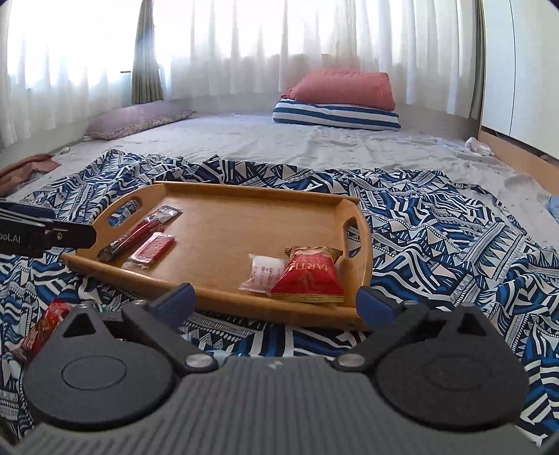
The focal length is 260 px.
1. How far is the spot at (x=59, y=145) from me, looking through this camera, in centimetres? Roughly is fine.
106
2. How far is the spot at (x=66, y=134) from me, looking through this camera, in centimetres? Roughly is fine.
109
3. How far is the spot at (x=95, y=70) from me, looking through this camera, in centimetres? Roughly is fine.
113
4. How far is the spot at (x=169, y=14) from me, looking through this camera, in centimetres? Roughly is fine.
132
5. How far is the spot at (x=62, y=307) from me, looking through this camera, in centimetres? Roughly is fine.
20
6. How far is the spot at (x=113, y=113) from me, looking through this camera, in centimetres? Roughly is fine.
126
